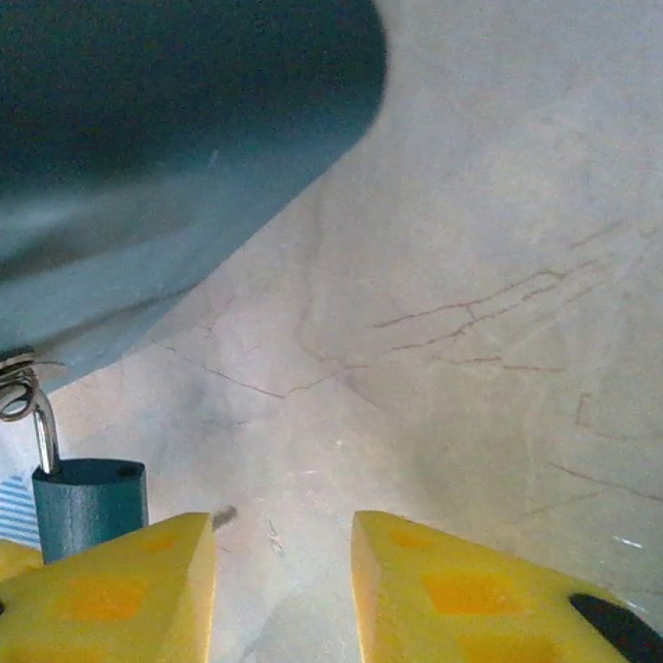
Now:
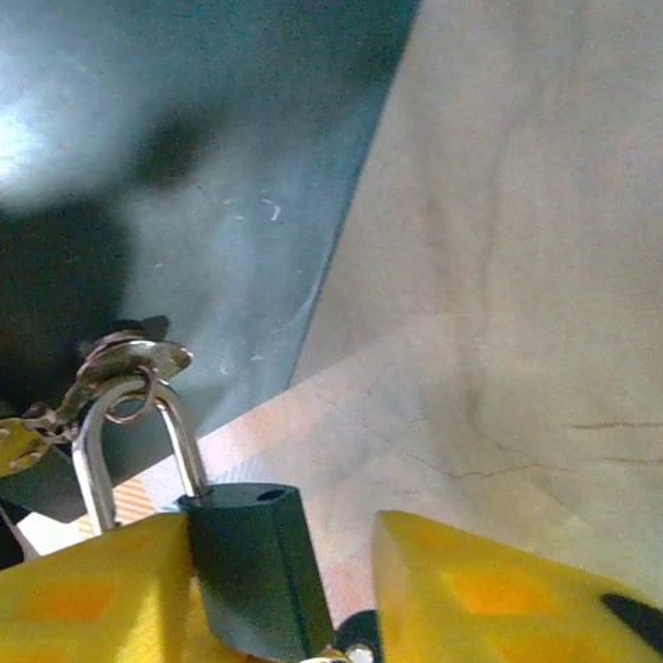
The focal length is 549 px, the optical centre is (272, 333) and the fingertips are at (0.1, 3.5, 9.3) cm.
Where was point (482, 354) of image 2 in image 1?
[310, 276]
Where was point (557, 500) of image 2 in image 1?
[361, 396]
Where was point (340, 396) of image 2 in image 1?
[180, 340]
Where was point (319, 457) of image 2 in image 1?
[153, 409]
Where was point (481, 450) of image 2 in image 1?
[303, 365]
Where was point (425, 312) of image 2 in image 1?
[266, 244]
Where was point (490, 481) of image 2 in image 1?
[309, 392]
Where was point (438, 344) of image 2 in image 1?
[275, 273]
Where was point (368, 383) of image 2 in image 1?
[209, 322]
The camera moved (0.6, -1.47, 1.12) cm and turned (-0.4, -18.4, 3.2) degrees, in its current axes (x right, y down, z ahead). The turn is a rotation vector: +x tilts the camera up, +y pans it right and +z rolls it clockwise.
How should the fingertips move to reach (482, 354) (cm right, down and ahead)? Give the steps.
In image 1: (310, 276)
Lens distortion: small
Without the rotation = (310, 276) rotated by (0.4, 18.4, -3.2) degrees = (494, 260)
Parallax in y = 260 - 354 = -94 px
Pixels from centre = 260 - 333 = -73 px
Depth = (focal length * move down - pixels from centre * move ahead) / parallax = (549 * (-1.47) - (-73) * 1.12) / (-94) = (-807.03 - (-81.76)) / (-94) = -725.27 / (-94) = 7.7 cm
Right of the camera = (x - centre x) * depth / focal length = (482 - 272) * 7.7 / 549 = 2.9 cm
Down from the camera = (y - centre y) * depth / focal length = (354 - 333) * 7.7 / 549 = 0.3 cm
From the fingertips = (right, down, depth) - fingertips = (2.9, 0.3, 7.7) - (0.1, 3.5, 9.3) = (2.8, -3.2, -1.6) cm
If I closed now, would that point be between the fingertips? no
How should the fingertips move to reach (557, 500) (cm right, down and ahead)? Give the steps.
In image 1: (361, 396)
Lens distortion: small
Without the rotation = (361, 396) rotated by (0.4, 18.4, -3.2) degrees = (563, 388)
Parallax in y = 388 - 500 = -112 px
Pixels from centre = 388 - 333 = 55 px
Depth = (focal length * move down - pixels from centre * move ahead) / parallax = (549 * (-1.47) - 55 * 1.12) / (-112) = (-807.03 - 61.6) / (-112) = -868.63 / (-112) = 7.8 cm
Right of the camera = (x - centre x) * depth / focal length = (557 - 272) * 7.8 / 549 = 4.0 cm
Down from the camera = (y - centre y) * depth / focal length = (500 - 333) * 7.8 / 549 = 2.4 cm
From the fingertips = (right, down, depth) - fingertips = (4.0, 2.4, 7.8) - (0.1, 3.5, 9.3) = (3.9, -1.1, -1.5) cm
If I closed now, would that point be between the fingertips? maybe
